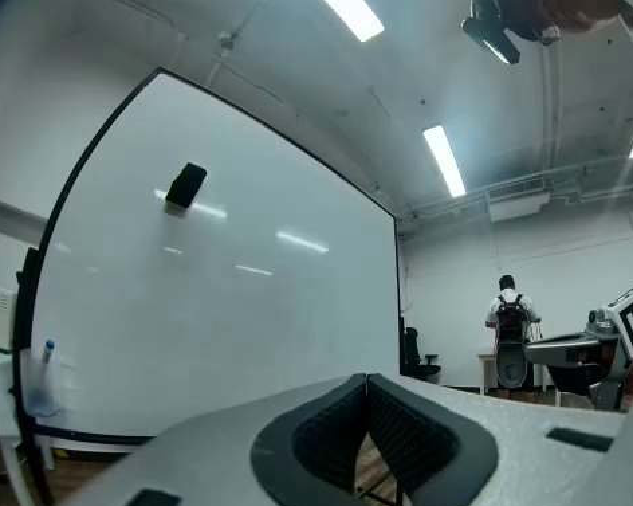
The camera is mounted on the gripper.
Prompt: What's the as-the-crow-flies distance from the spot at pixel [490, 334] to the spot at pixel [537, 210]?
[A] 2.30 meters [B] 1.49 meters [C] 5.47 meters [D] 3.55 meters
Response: A

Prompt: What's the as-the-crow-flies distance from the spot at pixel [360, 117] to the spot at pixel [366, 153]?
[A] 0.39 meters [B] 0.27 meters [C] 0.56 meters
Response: C

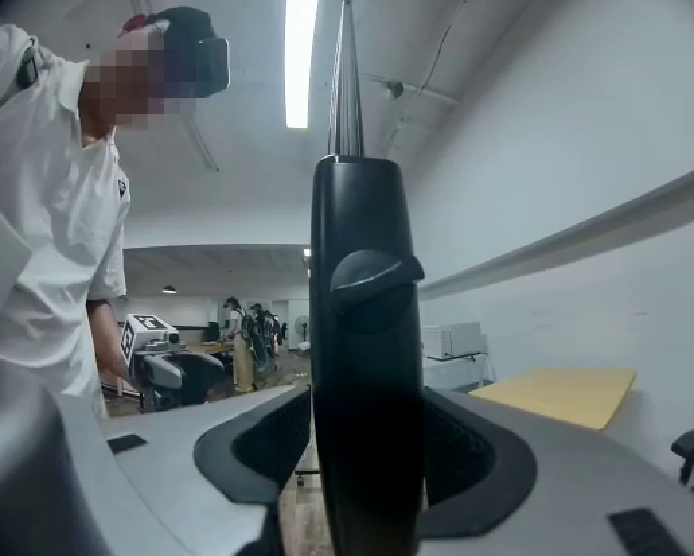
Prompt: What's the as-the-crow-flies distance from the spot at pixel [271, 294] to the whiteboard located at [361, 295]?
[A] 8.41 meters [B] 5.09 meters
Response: B

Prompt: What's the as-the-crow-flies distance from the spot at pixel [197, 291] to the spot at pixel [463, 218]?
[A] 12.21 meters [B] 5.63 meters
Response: B

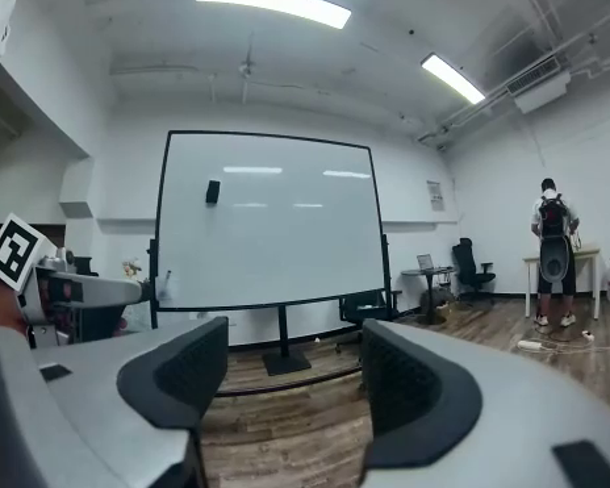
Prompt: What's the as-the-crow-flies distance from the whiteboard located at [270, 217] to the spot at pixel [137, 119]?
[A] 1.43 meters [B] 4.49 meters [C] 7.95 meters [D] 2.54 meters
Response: D

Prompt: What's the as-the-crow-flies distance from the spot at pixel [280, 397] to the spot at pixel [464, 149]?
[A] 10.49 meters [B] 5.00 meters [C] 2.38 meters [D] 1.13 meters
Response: B

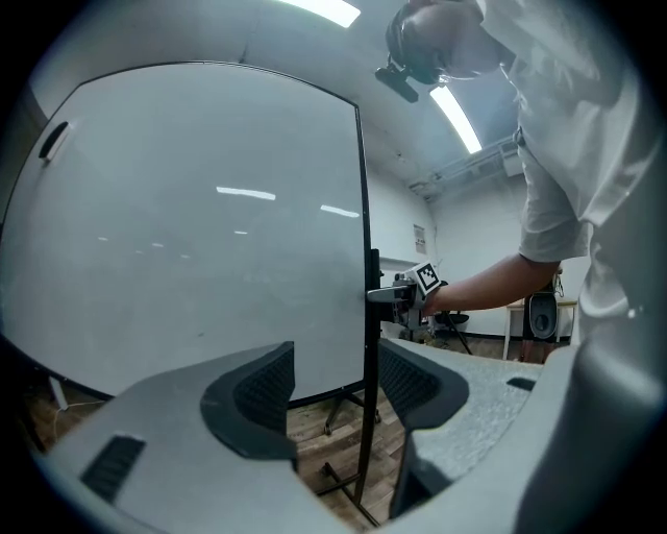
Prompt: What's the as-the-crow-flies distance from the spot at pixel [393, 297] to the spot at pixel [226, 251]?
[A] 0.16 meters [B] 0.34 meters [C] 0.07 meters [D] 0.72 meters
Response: B

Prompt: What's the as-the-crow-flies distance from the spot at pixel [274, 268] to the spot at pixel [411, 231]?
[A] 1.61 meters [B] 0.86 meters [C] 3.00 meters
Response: C

